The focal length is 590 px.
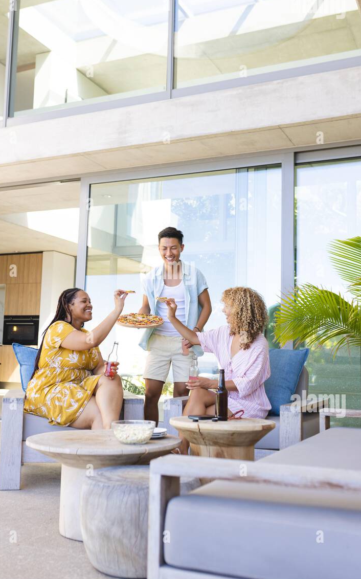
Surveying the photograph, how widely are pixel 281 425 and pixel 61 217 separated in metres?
6.73

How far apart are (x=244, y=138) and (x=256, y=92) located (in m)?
0.34

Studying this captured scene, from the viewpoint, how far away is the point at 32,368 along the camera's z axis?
11.6 feet

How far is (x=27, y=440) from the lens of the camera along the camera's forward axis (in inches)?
90.7

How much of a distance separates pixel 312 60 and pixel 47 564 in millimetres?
3918

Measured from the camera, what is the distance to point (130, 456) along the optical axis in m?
2.13

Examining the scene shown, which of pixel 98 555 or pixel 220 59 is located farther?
pixel 220 59

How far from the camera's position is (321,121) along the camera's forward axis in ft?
13.9

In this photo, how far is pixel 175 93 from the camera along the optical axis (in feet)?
15.9

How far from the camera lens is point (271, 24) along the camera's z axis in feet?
15.7

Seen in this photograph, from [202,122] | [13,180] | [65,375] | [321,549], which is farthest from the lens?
[13,180]

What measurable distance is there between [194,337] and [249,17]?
9.29 feet

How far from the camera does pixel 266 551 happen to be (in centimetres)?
133

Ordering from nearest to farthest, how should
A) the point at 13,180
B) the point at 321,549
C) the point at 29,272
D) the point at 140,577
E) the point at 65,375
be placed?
the point at 321,549 → the point at 140,577 → the point at 65,375 → the point at 13,180 → the point at 29,272

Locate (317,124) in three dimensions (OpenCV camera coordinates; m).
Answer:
(0.99, -1.20, 4.28)

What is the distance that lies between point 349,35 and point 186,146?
1449 mm

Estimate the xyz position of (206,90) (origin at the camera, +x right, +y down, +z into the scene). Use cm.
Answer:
(21, -159, 471)

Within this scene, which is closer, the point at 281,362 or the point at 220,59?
the point at 281,362

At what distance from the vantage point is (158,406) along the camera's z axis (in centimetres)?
487

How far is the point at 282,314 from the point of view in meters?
3.82

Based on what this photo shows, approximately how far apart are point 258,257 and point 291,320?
1.16 metres

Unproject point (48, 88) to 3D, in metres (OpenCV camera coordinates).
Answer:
(-1.23, -1.87, 5.43)
